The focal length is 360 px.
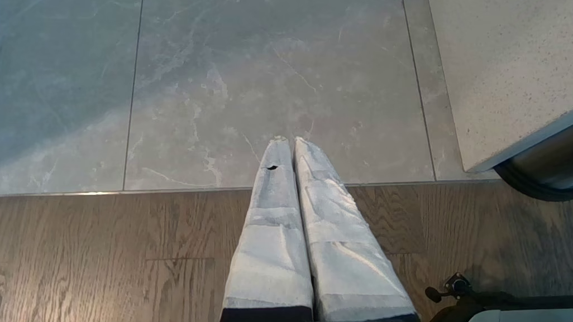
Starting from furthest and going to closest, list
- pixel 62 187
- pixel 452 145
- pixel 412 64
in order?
pixel 412 64 > pixel 452 145 > pixel 62 187

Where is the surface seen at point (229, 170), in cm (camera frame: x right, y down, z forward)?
(-11.5, 1.9, 71.1)

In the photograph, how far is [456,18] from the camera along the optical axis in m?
0.752

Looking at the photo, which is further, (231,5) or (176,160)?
(231,5)

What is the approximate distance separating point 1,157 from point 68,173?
150 mm

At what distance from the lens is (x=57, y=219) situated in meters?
0.657

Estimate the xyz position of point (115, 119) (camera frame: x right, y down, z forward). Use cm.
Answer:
(-36.0, -8.6, 73.4)

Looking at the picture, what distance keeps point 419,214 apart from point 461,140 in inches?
6.78

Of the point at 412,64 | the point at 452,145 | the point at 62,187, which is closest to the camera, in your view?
the point at 62,187

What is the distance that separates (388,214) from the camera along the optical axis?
70.0 cm

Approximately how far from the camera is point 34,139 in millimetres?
709

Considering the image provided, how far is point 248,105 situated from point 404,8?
438 mm

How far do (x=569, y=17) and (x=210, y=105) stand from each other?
58.8 cm

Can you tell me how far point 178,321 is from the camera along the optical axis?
2.013ft

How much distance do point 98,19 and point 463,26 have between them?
2.583 feet

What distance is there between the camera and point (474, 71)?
0.689 meters

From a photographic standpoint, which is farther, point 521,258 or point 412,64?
point 412,64

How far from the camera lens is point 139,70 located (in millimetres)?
777

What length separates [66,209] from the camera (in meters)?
0.665

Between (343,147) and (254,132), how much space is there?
182 mm

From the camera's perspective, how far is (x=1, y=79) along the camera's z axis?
29.60 inches

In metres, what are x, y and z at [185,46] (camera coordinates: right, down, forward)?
(-0.230, -0.259, 0.805)

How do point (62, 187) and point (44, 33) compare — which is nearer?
point (62, 187)
